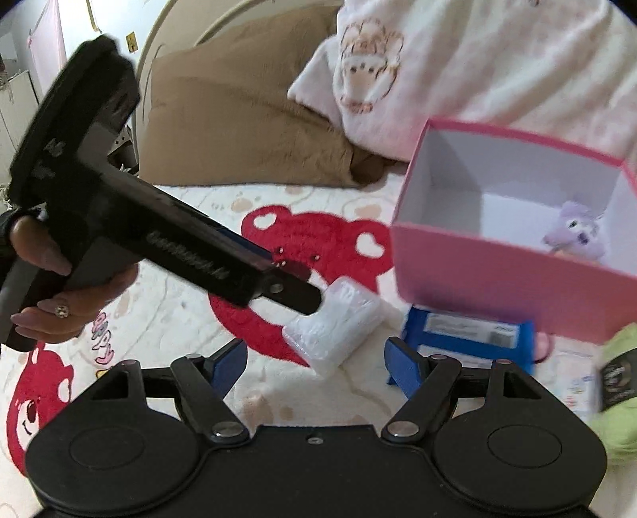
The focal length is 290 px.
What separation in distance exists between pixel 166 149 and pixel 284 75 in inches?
13.35

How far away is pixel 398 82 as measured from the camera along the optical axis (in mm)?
316

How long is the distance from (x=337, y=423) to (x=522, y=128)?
410 mm

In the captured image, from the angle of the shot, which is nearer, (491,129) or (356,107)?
(491,129)

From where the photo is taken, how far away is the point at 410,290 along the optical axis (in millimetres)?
284

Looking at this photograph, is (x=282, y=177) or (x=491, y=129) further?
(x=282, y=177)

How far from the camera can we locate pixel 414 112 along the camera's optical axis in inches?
13.10

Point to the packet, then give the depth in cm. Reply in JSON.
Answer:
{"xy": [338, 324], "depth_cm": 26.5}

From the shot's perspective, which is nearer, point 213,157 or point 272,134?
point 272,134

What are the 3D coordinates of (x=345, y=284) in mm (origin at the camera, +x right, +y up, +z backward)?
(30, -9, -291)

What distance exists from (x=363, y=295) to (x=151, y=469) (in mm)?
251

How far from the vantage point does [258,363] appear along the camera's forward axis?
0.276 m

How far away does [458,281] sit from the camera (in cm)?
24.2

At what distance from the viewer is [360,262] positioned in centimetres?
33.7

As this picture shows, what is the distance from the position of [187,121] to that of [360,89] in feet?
1.221

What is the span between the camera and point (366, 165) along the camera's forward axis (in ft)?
1.421

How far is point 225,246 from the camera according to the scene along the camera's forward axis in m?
0.131

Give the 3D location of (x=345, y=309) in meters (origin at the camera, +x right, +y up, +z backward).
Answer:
(0.028, -0.032, -0.273)
